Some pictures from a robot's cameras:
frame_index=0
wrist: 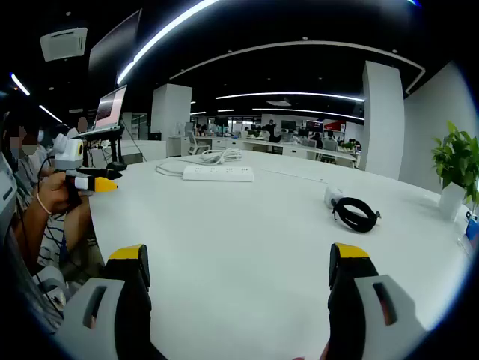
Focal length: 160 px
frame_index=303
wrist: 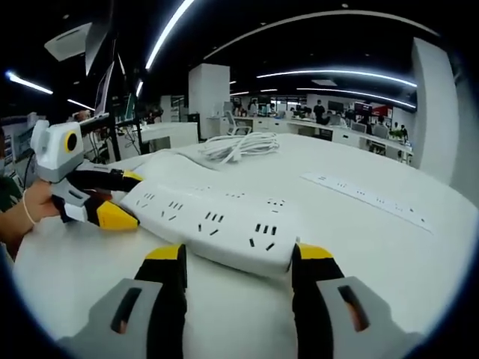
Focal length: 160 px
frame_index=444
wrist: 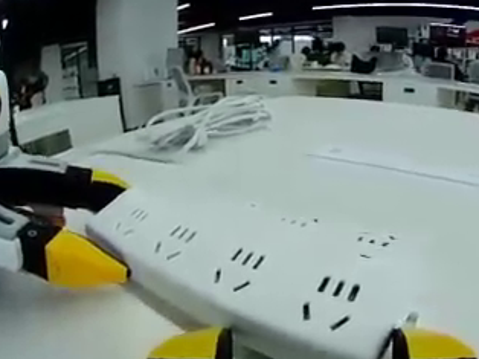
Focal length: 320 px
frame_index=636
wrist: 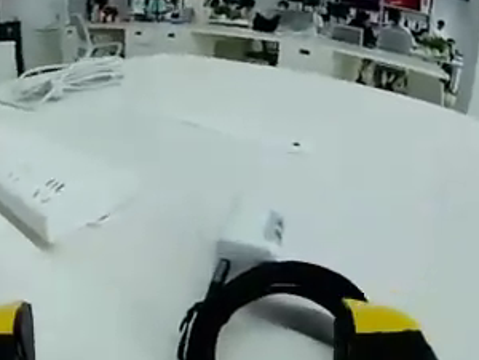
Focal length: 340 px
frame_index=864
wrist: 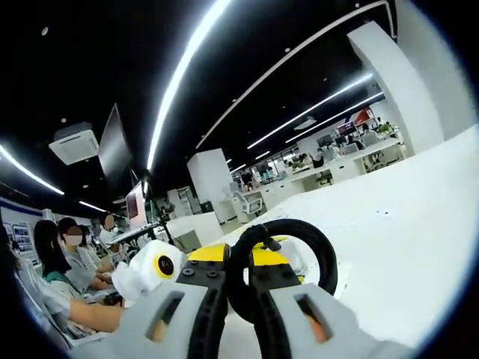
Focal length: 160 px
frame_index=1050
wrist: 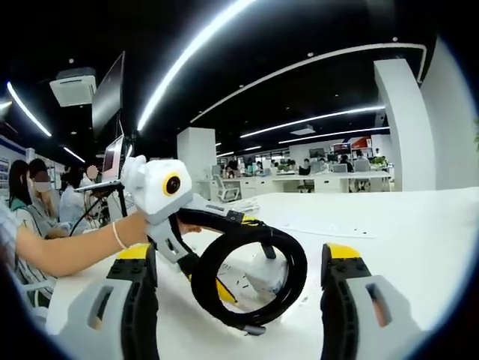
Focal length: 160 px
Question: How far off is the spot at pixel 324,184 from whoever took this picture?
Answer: about 2.031 m

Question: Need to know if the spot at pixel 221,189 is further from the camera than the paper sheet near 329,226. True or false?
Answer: true

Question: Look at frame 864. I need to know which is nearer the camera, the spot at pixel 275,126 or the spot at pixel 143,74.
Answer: the spot at pixel 143,74

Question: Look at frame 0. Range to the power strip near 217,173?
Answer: about 0.444 m

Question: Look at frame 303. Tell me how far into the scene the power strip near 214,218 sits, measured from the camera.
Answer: about 0.140 m

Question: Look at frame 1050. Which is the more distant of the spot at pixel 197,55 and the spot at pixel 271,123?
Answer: the spot at pixel 271,123

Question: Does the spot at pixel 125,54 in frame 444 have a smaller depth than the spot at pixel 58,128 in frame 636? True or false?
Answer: false

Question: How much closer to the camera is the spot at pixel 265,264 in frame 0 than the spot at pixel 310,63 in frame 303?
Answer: 3.103 m

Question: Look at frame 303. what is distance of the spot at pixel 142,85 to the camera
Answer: about 4.092 m

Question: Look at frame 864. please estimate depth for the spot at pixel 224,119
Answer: about 3.872 m

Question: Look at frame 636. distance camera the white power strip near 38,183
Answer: about 0.227 m

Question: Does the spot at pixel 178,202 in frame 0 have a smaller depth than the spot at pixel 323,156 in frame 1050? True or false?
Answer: true

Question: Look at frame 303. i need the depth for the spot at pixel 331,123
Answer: about 2.483 m

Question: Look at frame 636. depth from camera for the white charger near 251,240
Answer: about 0.180 m

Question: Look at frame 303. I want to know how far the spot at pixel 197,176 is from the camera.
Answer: about 0.298 m

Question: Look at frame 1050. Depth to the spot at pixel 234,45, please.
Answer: about 1.707 m

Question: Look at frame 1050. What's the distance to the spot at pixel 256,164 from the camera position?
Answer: about 4.981 m

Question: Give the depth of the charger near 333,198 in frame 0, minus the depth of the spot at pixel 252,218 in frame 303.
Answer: 0.146 m

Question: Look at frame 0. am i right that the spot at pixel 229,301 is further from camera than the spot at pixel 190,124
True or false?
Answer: false

